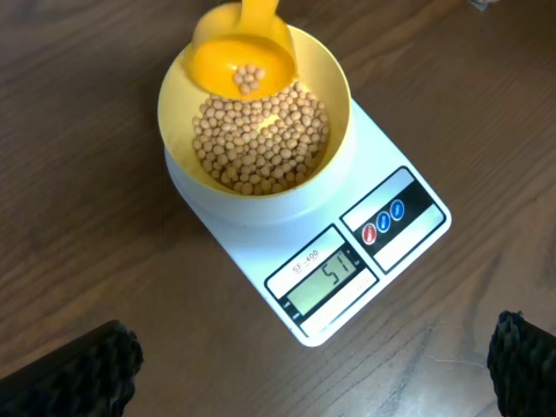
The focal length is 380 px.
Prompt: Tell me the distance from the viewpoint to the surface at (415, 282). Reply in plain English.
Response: The depth of the surface at (415, 282) is 0.289 m.

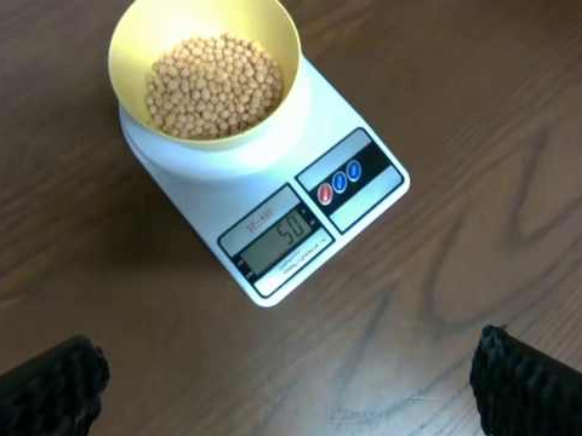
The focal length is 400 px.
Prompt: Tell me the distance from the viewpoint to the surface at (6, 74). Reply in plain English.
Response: The depth of the surface at (6, 74) is 0.324 m.

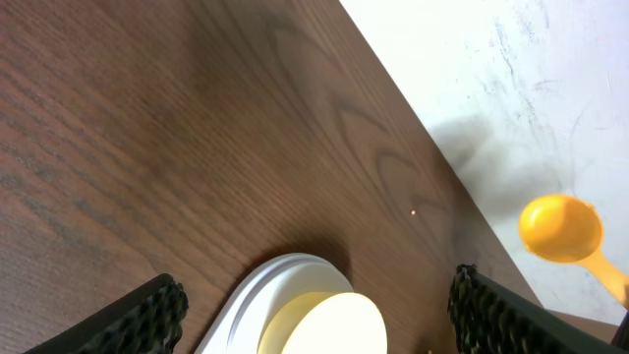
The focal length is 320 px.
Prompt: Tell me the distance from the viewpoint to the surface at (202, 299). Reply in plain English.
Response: The depth of the surface at (202, 299) is 0.264 m.

